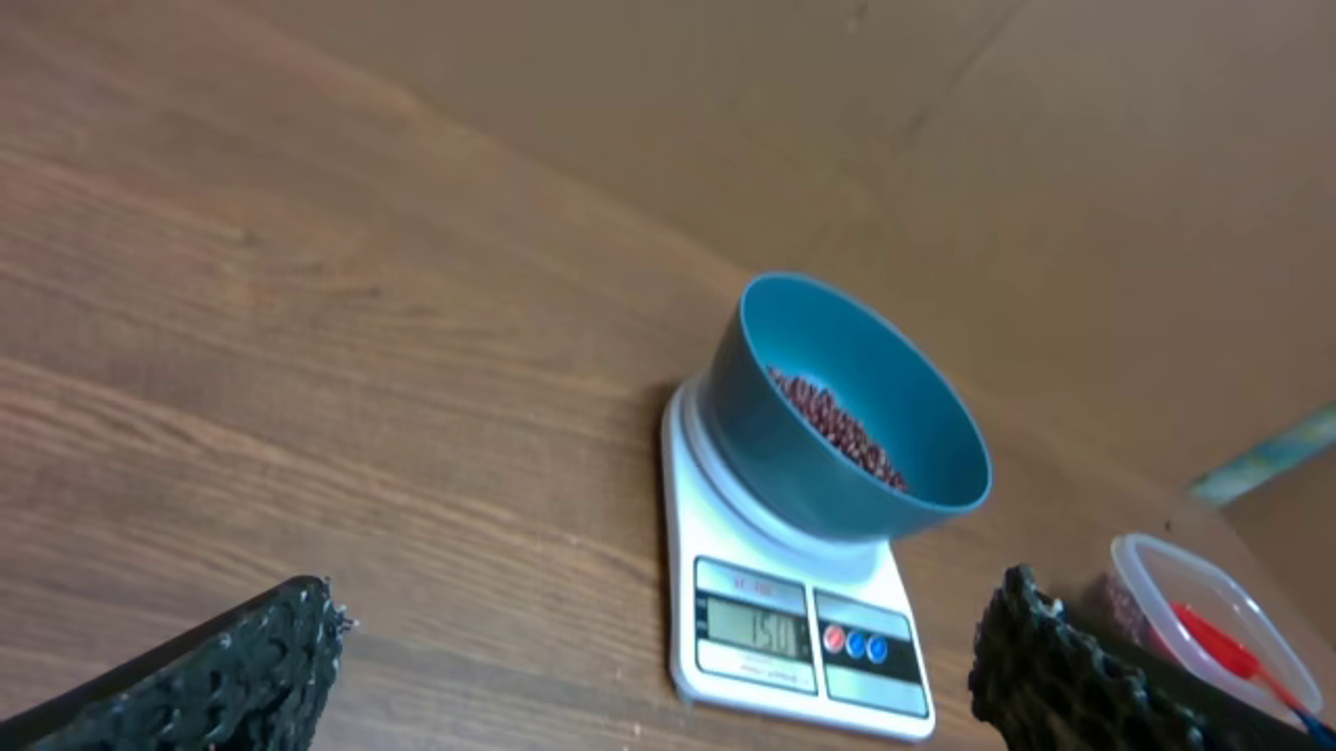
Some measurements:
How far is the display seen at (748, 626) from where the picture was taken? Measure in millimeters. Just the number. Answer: 318
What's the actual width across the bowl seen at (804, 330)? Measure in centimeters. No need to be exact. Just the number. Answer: 14
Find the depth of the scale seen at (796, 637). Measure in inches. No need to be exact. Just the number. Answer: 13
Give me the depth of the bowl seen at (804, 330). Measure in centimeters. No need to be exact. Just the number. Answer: 43
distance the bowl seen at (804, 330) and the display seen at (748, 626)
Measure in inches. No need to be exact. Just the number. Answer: 8
